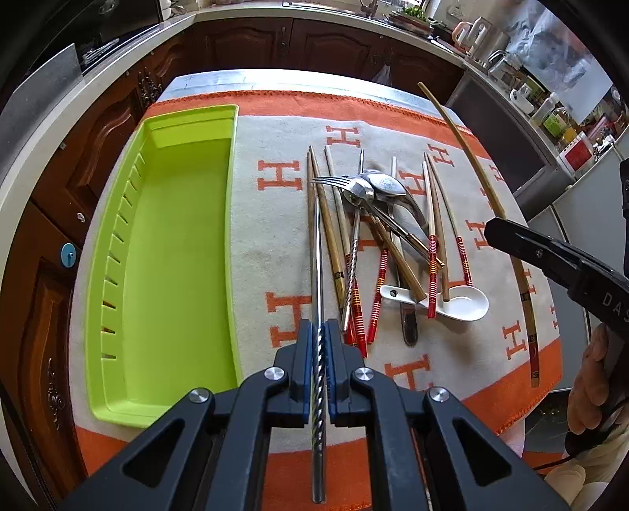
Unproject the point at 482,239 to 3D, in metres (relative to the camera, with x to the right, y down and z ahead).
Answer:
(0.230, -0.038, 0.269)

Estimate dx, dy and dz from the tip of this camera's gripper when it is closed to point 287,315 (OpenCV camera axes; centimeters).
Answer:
(-2.0, 0.4, 5.7)

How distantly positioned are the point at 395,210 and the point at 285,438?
24.5 cm

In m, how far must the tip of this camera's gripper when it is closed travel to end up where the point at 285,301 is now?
0.065

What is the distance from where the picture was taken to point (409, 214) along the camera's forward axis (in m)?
0.254

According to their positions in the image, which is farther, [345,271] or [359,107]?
[359,107]

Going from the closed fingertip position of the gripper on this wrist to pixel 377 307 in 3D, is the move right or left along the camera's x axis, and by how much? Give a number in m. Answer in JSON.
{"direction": "right", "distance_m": 0.055}

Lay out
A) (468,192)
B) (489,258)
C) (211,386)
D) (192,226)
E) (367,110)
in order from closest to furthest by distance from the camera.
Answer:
(211,386) < (192,226) < (489,258) < (468,192) < (367,110)

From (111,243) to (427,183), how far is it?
1.161 feet

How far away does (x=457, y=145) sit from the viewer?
14.16 inches

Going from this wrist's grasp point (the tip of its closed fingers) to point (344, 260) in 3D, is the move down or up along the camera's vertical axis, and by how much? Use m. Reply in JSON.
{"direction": "up", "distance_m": 0.040}

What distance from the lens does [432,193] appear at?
0.895ft

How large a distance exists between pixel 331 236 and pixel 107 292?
20.5 centimetres

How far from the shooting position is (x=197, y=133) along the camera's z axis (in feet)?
0.758

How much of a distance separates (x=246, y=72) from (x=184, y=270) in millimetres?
418

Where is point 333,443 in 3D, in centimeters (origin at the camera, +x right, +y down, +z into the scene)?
(1.6, 13.7, 15.2)

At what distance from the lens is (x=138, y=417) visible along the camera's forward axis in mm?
118

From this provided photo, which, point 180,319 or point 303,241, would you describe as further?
point 303,241

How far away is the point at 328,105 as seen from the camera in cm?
31.7

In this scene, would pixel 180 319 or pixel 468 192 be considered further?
pixel 468 192

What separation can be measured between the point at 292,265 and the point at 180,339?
112mm

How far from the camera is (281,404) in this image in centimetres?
7.0

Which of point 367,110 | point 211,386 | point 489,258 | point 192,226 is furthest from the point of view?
point 367,110

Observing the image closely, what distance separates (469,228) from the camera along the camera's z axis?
0.269 meters

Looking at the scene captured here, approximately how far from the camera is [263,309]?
0.610ft

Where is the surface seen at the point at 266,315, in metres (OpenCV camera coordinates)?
(-0.037, 0.038, 0.184)

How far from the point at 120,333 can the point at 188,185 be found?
15.8cm
